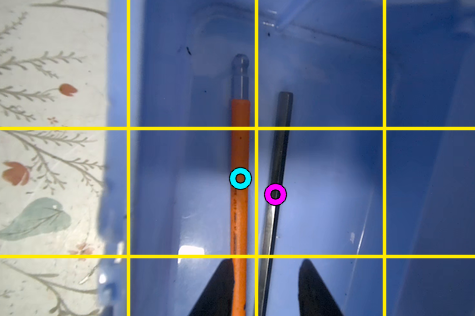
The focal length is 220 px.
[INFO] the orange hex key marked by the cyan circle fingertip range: 0.05 metres.
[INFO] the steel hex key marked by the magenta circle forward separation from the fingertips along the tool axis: 0.05 metres.
